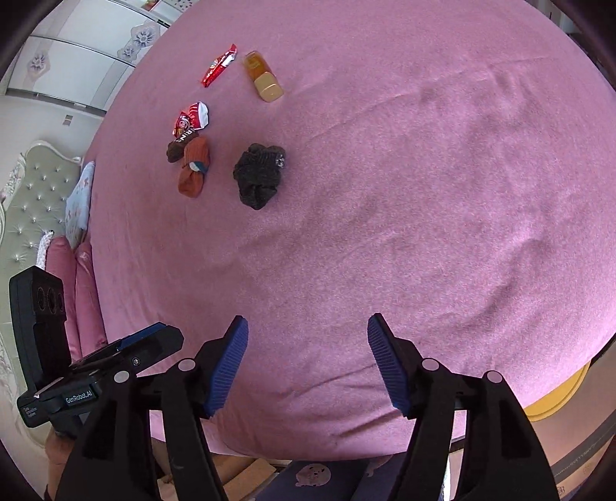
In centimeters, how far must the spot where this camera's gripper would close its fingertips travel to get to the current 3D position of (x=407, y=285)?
11.4

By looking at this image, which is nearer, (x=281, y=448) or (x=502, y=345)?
(x=502, y=345)

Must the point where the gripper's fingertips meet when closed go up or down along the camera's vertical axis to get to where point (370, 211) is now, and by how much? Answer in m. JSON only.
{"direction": "up", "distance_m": 0.082}

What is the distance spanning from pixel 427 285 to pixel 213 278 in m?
0.271

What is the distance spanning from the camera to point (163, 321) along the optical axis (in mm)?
402

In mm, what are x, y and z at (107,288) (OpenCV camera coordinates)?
(-715, 105, 617)

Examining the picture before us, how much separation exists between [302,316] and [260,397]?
0.445 ft

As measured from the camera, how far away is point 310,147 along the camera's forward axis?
249 millimetres

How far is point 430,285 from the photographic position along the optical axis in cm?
18.8

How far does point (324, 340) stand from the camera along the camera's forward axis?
235 mm

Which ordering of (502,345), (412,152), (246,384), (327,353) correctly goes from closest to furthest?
(502,345) → (412,152) → (327,353) → (246,384)

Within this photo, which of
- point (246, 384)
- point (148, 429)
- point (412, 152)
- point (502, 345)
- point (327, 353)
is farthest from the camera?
point (246, 384)

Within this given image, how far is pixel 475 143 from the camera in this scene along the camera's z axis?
0.542 feet

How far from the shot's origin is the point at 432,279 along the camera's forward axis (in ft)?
0.614

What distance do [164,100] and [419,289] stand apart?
722 millimetres

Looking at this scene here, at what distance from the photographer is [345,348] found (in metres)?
0.224

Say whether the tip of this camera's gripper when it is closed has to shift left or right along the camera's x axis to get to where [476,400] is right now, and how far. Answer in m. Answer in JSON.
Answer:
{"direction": "right", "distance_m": 0.060}

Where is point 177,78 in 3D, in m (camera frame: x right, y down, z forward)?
(-0.356, -0.495, 0.435)

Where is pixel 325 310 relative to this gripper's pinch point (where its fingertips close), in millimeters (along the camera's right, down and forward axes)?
(18, 16, 108)

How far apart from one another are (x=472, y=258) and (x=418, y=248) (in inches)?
2.05

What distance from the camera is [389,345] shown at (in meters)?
0.090

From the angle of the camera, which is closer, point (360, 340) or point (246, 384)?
point (360, 340)

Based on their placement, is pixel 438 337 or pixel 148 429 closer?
pixel 148 429

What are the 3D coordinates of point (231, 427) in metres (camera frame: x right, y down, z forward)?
(-0.119, 0.268, 0.293)

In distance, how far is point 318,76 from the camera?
0.806ft

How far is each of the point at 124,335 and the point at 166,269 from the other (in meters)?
0.396
